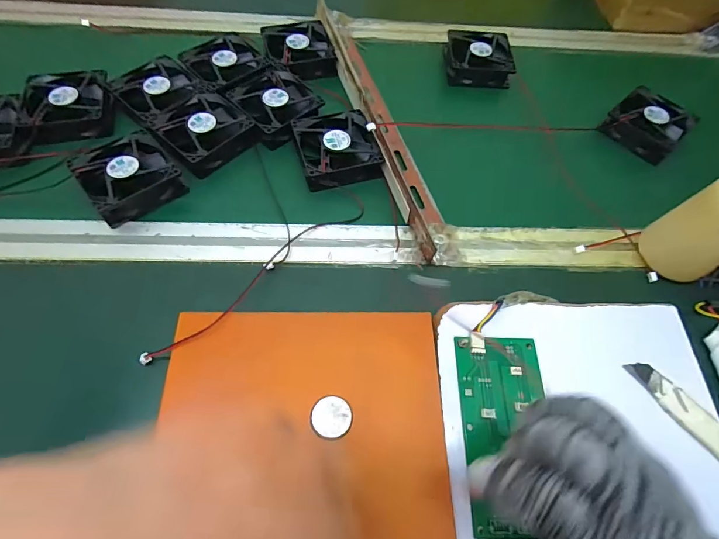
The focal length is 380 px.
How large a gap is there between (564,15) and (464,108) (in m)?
0.281

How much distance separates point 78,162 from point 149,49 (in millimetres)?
425

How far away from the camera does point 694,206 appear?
32.9cm

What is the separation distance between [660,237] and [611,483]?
11.26 inches

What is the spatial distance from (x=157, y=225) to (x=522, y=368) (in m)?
0.348

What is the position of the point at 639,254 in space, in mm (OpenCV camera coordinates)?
(275, -15, 375)

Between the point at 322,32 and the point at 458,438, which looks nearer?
the point at 458,438

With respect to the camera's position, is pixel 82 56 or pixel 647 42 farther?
pixel 82 56

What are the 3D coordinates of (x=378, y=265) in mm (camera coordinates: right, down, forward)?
(18, -4, 358)

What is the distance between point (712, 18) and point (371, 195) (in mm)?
565

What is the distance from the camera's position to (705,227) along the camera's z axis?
32.1 cm

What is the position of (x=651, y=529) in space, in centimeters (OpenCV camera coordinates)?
(11.9, 10.6, 15.5)

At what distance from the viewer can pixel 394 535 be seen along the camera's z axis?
236 mm

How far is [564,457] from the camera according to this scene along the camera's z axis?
0.565ft

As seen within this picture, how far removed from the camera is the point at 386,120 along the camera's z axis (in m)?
0.442

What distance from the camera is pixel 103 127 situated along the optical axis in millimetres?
414

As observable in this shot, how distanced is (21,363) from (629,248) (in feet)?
1.991

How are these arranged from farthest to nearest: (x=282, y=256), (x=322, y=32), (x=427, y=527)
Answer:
(x=322, y=32) > (x=282, y=256) > (x=427, y=527)

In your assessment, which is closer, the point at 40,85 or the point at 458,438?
the point at 458,438

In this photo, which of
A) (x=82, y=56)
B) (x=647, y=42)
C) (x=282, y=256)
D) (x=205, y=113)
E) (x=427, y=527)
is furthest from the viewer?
(x=82, y=56)

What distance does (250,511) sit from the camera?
15.0 cm

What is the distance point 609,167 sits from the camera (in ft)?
1.720

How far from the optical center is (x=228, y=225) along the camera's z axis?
14.44 inches
